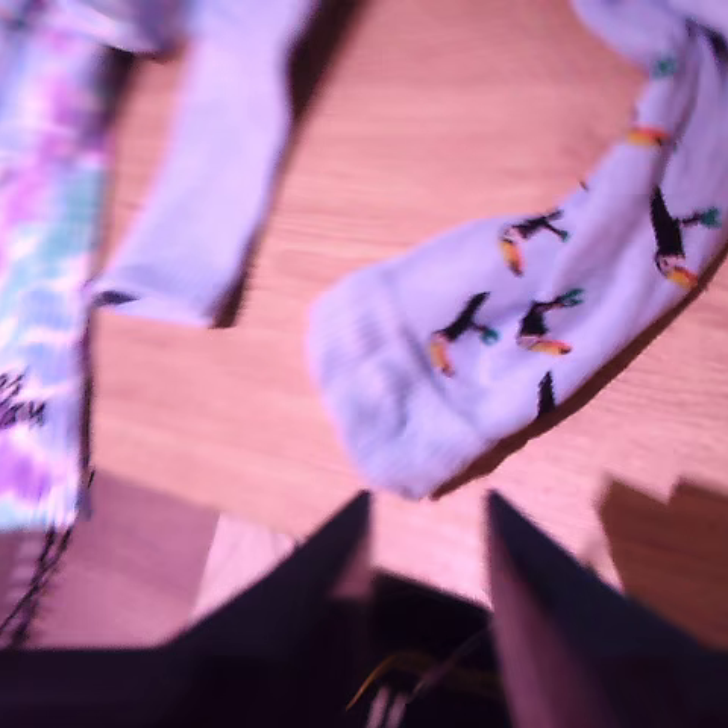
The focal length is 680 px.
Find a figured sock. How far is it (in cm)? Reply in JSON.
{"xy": [452, 342], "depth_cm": 21.6}
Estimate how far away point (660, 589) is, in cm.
18.6
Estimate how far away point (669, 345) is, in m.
0.200
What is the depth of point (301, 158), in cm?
28.1
